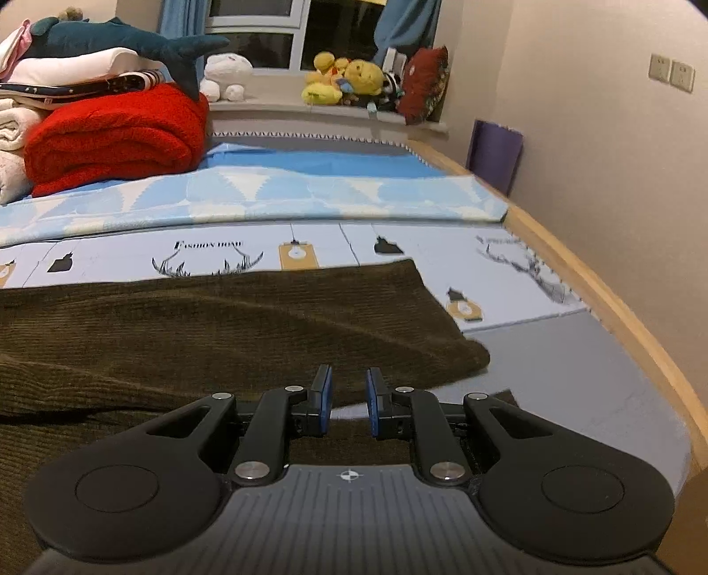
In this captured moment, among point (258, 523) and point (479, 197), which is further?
point (479, 197)

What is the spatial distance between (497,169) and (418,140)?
1.281 ft

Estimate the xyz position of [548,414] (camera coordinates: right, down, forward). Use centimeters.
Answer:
(24.7, 14.5, 33.7)

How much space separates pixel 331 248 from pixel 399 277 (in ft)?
0.45

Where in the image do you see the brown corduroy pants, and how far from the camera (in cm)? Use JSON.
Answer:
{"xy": [221, 327], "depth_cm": 37.7}

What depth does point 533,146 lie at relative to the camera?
1066 millimetres

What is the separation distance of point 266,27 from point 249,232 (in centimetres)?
187.4

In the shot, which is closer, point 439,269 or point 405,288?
point 405,288

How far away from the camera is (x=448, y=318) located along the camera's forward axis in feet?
1.46

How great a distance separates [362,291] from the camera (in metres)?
0.47

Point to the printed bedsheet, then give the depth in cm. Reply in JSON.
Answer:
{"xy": [398, 239], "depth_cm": 62.6}

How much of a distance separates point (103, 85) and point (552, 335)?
122.9 centimetres

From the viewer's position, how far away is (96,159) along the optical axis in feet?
2.10

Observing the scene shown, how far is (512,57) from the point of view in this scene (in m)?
1.04

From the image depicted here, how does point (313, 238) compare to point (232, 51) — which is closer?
point (313, 238)

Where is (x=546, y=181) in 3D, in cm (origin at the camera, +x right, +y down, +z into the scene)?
(74.8, -43.9, 103.8)

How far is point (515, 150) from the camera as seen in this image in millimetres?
1115

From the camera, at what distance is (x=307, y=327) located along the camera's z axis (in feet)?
1.30

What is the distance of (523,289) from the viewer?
547mm
